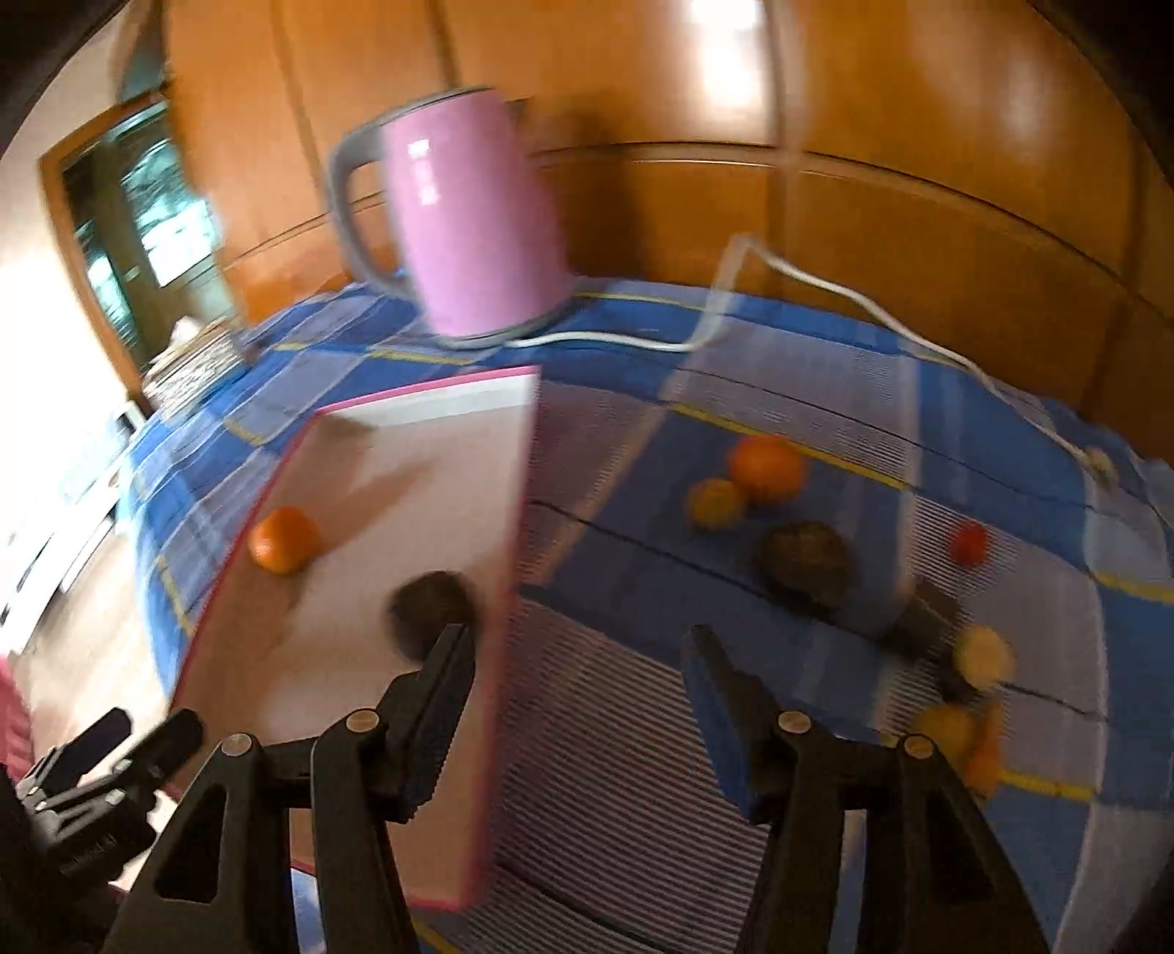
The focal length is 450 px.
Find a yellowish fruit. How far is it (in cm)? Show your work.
Location: (715, 503)
Edges: (717, 478), (717, 530)
Apparent span = 530 - 478 = 52 px
Physical span: about 2.6 cm
Depth = focal length * physical span / apparent span = 450 * 2.6 / 52 = 22.5 cm
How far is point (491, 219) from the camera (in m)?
0.311
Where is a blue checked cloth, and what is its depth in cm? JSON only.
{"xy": [623, 734], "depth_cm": 16.3}
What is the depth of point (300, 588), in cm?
23.0
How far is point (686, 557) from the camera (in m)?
0.217
